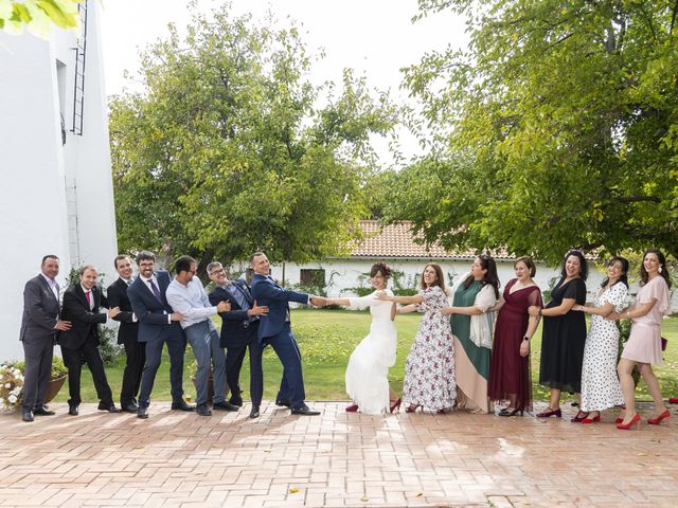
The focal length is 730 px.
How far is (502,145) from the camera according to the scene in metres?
10.1

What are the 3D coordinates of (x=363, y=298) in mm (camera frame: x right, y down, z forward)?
(314, 567, 9219)

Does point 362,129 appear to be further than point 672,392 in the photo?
Yes

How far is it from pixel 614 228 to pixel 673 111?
225cm

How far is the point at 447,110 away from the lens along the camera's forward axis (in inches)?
508

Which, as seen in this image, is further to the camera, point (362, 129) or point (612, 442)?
point (362, 129)

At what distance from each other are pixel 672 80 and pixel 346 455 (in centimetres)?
619

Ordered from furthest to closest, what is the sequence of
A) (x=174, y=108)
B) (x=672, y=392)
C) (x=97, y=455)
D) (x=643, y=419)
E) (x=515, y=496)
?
(x=174, y=108) > (x=672, y=392) > (x=643, y=419) > (x=97, y=455) > (x=515, y=496)

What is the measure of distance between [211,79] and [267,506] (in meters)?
16.0

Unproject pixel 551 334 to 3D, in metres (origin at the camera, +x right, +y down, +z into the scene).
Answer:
(2.61, 0.99, 8.98)

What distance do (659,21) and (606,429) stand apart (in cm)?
645

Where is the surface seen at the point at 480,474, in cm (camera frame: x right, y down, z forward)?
(125, 196, 649)

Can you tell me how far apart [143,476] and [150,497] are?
0.62 metres

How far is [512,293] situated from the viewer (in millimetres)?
9070

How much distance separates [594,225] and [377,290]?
3.65 meters

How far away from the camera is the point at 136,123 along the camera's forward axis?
2020 cm

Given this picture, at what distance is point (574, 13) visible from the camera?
10141 mm

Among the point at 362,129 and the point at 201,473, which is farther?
the point at 362,129

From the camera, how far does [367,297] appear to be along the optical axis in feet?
30.3

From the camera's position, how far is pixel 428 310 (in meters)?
9.31

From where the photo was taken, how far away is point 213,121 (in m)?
19.8

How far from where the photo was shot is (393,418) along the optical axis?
8.90 m

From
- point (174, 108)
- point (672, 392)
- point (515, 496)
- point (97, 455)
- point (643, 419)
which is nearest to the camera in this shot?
point (515, 496)
